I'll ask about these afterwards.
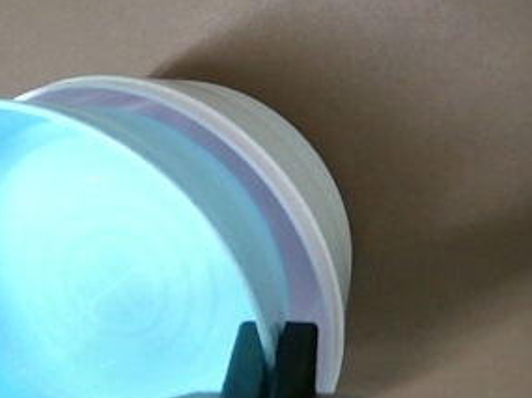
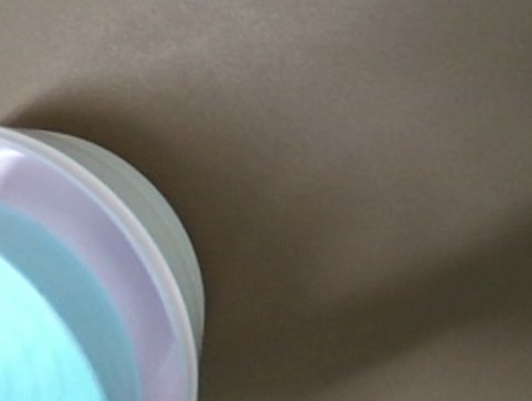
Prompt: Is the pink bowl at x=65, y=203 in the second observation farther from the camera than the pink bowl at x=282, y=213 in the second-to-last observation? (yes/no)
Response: Yes

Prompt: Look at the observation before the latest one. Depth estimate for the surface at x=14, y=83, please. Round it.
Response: 26 cm

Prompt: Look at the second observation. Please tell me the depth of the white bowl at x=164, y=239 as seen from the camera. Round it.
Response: 21 cm

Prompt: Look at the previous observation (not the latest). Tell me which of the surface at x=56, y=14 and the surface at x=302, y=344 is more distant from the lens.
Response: The surface at x=56, y=14

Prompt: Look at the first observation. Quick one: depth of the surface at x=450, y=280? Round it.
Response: 22 cm

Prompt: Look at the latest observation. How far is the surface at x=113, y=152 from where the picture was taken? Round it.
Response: 23 cm

